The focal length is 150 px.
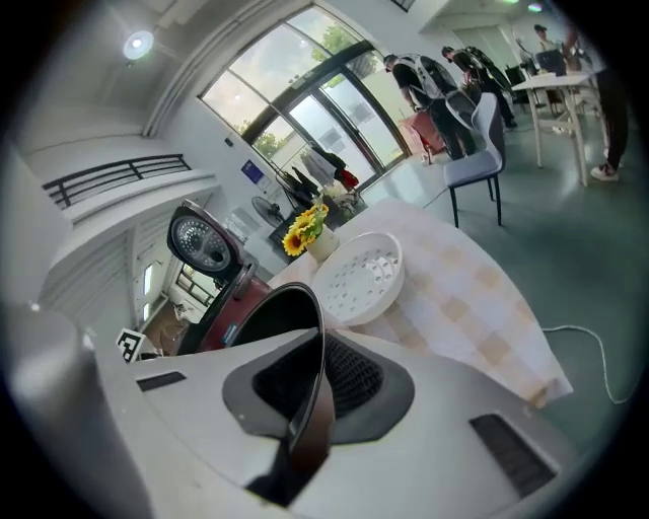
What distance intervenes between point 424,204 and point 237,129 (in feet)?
12.160

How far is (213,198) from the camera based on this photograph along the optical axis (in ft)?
9.636

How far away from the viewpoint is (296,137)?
2629mm

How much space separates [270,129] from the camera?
250.2 cm

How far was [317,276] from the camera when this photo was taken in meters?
0.379

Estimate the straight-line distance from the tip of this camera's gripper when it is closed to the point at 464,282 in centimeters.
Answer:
21.2

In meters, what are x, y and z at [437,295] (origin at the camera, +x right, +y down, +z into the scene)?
(0.163, 0.056, 0.188)

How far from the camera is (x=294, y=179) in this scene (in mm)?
2632

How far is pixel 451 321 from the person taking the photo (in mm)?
150

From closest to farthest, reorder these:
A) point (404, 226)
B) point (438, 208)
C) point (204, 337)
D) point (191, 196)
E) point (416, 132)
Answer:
point (204, 337) → point (404, 226) → point (438, 208) → point (416, 132) → point (191, 196)

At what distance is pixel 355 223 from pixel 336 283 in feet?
0.915

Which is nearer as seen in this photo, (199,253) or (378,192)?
(199,253)

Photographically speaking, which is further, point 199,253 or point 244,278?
point 199,253

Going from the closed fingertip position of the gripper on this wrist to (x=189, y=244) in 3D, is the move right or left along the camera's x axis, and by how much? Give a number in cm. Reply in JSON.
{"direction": "left", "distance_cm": 45.8}

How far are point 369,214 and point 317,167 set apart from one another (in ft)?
8.145

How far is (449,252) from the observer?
213mm

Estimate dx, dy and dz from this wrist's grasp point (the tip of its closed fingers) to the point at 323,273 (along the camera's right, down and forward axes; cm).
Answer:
(0.7, -1.1, 27.2)

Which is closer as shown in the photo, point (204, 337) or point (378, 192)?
point (204, 337)

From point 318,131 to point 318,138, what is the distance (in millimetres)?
149

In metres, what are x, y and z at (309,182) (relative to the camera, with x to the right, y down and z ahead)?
(-0.259, -1.353, 2.649)

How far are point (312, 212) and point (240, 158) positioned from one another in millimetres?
3224

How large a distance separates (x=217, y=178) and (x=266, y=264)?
7.190 ft

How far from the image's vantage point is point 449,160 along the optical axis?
1.593m

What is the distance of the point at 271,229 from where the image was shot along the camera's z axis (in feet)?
10.860

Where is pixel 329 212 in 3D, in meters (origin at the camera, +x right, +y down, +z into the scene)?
(0.103, -0.878, 2.970)

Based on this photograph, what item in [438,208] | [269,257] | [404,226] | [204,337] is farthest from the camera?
[269,257]

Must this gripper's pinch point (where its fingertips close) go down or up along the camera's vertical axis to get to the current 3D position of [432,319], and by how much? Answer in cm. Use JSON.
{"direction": "down", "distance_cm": 3.2}
